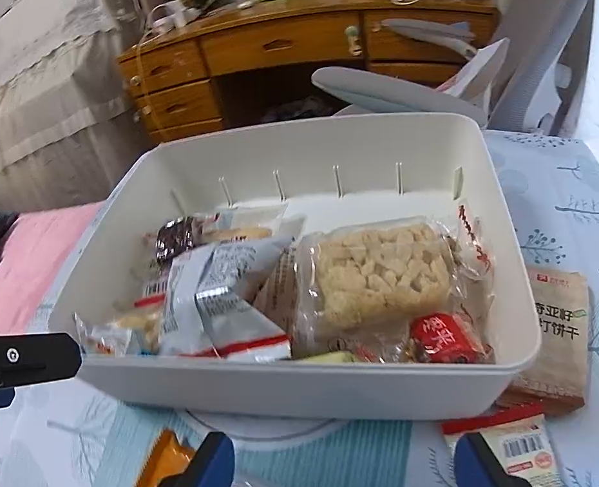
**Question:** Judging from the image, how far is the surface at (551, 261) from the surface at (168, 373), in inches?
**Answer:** 12.1

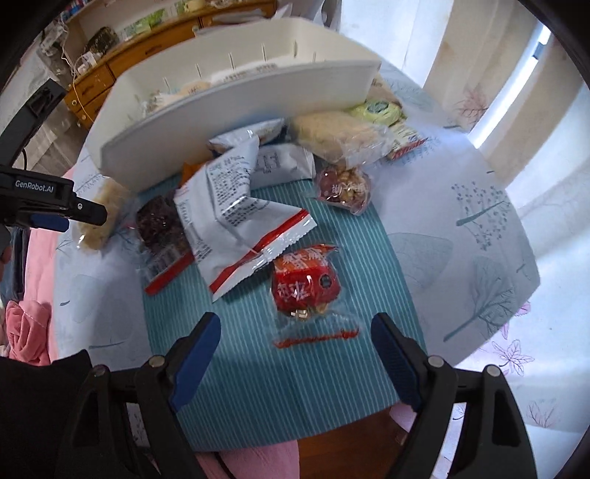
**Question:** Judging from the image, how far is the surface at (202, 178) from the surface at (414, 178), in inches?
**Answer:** 7.7

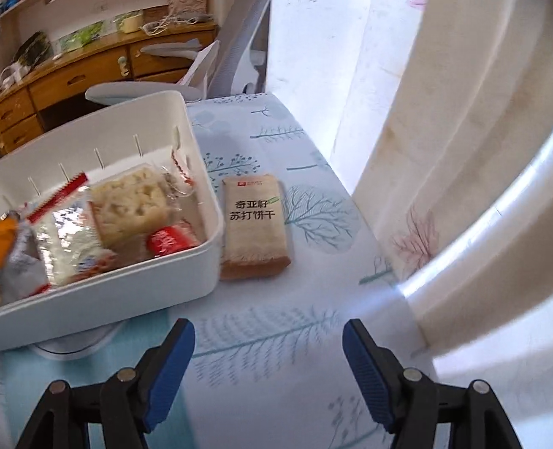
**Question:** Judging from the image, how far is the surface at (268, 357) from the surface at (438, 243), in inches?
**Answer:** 6.7

